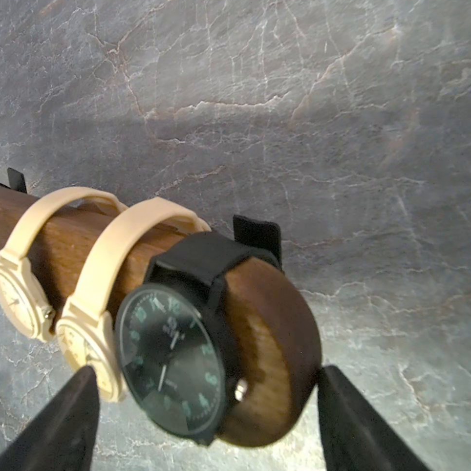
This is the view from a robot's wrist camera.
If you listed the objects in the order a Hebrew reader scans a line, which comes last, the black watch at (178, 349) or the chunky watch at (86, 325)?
The chunky watch

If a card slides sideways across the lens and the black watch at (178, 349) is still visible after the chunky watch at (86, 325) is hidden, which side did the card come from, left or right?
Left

